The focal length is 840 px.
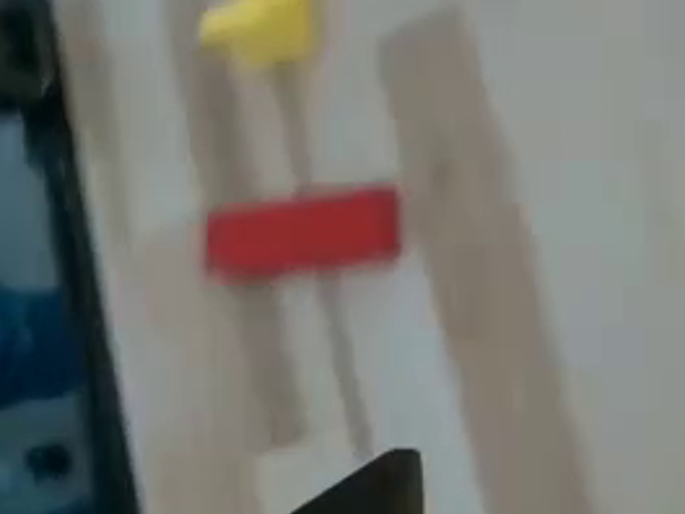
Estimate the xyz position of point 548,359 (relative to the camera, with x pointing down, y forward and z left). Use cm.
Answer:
(3.4, 27.8, -6.9)

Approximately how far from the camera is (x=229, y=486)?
33.5cm

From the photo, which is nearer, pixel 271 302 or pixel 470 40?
pixel 470 40

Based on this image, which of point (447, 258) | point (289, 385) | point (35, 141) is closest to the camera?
point (447, 258)

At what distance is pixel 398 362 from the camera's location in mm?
307

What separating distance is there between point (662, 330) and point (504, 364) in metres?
0.056

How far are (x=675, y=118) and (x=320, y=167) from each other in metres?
0.136

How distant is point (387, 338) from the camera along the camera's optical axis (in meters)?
0.311

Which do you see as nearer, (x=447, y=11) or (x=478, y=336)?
(x=478, y=336)

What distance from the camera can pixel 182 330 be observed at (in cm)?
35.9

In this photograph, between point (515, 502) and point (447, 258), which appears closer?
point (515, 502)

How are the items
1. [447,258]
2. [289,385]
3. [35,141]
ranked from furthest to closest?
[35,141], [289,385], [447,258]

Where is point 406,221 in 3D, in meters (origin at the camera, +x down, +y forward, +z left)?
(-0.013, 0.315, -0.024)

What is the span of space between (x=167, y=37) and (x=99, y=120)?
0.154ft

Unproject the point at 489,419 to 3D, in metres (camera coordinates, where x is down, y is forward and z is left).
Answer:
(0.056, 0.285, -0.050)

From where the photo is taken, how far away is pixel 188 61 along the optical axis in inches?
14.97

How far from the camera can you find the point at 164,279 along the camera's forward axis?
368 mm

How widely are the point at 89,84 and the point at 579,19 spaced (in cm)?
22.1

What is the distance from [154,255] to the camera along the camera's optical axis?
372 mm

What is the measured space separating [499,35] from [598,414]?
0.140 metres

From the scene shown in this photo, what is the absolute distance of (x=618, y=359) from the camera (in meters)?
0.265

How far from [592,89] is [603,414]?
111mm

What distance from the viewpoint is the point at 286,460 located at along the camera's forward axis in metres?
0.324
